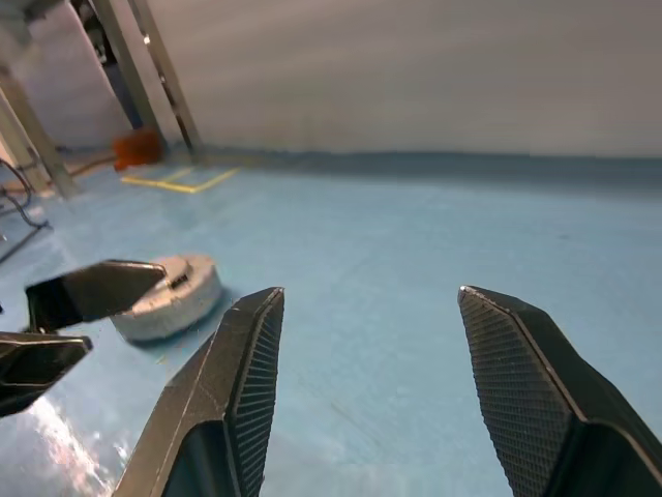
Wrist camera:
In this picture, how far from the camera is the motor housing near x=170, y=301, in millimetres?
About 331 millimetres.
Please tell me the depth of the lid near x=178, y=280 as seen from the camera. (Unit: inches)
About 13.8 inches.
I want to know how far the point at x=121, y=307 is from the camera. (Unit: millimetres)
About 211 millimetres.
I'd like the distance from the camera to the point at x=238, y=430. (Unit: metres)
About 0.065 metres.
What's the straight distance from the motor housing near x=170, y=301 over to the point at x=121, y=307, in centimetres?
About 12.3 centimetres.
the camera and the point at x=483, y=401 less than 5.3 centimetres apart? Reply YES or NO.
NO.
